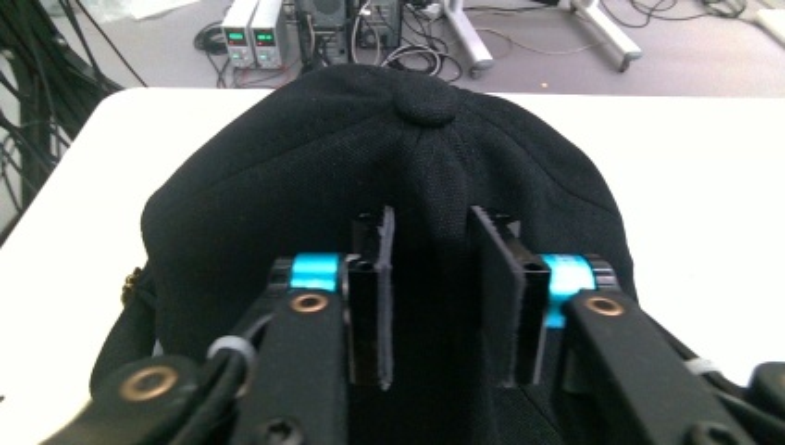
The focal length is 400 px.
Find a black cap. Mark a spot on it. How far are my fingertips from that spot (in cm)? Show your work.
Where the fingertips would meet: at (427, 248), depth ≈ 11.4 cm
Black cap: at (369, 138), depth ≈ 10.1 cm
Forward = object depth − fingertip depth = 10.1 − 11.4 = -1.3 cm
Right of the fingertips ≈ -1.5 cm
Down from the fingertips ≈ -2.8 cm
Straight-line distance = √(forward² + right² + down²) = √((-1.3)² + (-1.5)² + (-2.8)²) = 3.4 cm
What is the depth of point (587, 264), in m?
0.082
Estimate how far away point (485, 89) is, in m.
1.387
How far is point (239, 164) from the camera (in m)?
0.118
